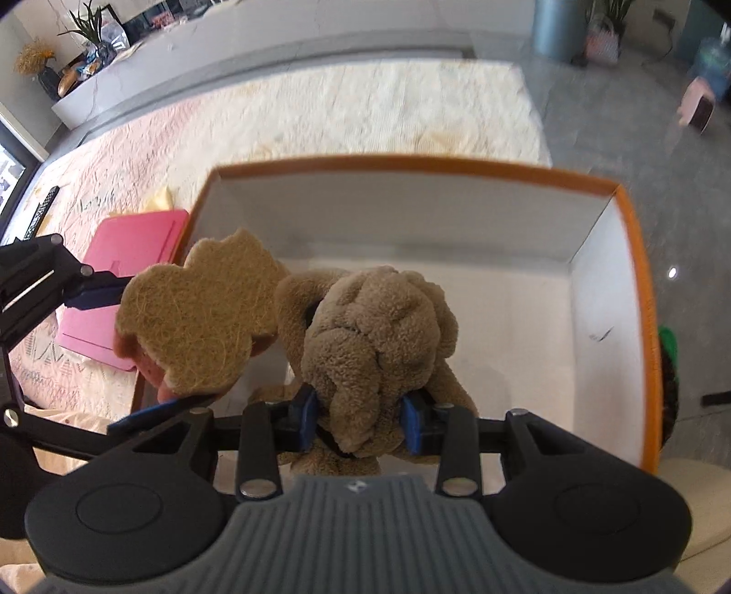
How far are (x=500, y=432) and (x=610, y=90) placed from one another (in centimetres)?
162.0

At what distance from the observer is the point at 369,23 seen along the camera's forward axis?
3.892ft

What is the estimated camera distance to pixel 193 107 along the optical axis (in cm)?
48.7

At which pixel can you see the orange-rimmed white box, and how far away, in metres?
[635, 256], 0.156 metres

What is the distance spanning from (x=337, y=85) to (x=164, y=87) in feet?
5.832

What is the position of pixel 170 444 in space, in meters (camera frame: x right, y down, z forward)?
(-0.049, 0.035, 0.072)

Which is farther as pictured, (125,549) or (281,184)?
(281,184)

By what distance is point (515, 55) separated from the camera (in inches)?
41.42

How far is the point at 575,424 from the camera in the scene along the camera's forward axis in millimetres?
215

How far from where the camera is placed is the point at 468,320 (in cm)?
27.1

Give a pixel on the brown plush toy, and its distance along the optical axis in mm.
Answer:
(375, 333), 110 mm

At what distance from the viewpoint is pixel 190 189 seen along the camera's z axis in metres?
0.393

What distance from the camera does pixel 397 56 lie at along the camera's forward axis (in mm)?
1128

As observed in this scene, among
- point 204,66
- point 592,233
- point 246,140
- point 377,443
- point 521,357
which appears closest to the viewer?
point 377,443

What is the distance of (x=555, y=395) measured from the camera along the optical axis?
0.763 feet

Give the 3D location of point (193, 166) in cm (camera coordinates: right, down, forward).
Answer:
(-23.6, -19.9, 41.1)

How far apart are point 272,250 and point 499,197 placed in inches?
7.99

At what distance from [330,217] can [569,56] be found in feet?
5.046

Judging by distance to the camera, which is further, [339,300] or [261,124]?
[261,124]
